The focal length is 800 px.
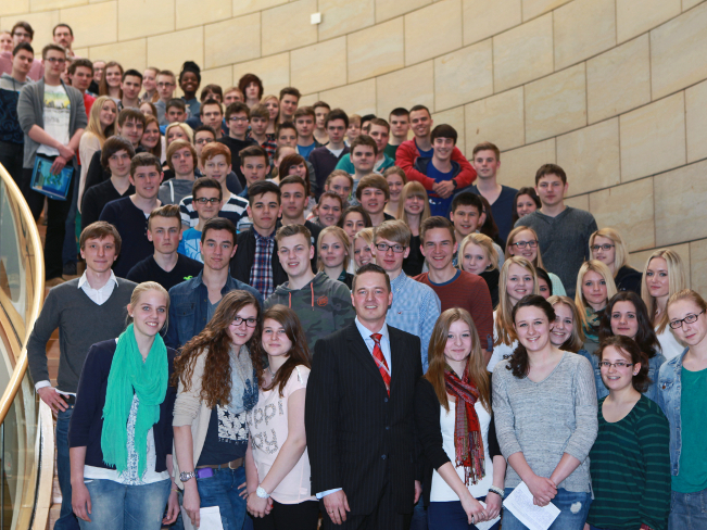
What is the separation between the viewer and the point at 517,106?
30.0 feet

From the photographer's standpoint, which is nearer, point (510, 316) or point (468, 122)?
point (510, 316)

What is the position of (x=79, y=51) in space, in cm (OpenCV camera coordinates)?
(-483, -376, 1404)

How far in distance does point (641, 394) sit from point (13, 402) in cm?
346

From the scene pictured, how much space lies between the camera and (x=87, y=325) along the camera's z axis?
421 cm

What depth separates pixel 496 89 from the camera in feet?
31.0

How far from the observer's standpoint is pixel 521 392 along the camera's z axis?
374 centimetres

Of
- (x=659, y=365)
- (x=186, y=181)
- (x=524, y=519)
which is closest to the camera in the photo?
(x=524, y=519)

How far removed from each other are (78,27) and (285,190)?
10.1 meters

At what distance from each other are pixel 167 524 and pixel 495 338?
81.8 inches

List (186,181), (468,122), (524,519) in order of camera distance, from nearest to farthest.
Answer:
(524,519) → (186,181) → (468,122)

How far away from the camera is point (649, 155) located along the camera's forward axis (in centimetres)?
731

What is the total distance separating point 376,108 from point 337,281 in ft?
23.0

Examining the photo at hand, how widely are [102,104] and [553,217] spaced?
4.19 meters

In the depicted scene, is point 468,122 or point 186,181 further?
point 468,122

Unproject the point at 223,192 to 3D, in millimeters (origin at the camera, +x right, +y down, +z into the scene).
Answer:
(-982, -544, 6010)

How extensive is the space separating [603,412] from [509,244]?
5.93 feet

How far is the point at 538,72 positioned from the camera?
887 centimetres

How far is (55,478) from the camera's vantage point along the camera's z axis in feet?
16.2

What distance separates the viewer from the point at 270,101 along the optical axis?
30.2 ft

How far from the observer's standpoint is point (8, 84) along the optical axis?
7.65 m

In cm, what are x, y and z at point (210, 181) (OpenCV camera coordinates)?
(-103, -59, 571)

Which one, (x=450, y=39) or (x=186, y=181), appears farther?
(x=450, y=39)
